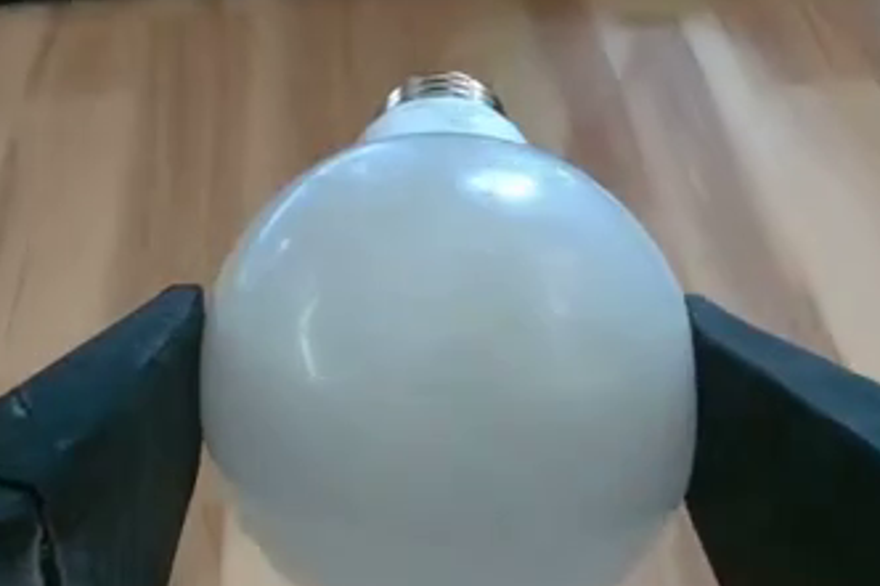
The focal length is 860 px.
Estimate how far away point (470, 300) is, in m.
0.085
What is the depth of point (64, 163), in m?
0.304
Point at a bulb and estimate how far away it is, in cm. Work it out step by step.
Location: (449, 372)
Opposite edges: (269, 205), (630, 567)
Size in the image = √((630 - 269)² + (567 - 205)²) = 511 px
Actual size ≈ 5.4 cm
Depth = focal length · actual size / size in the image = 860 · 5.4 / 511 = 9.1 cm
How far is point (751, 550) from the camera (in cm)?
8.2
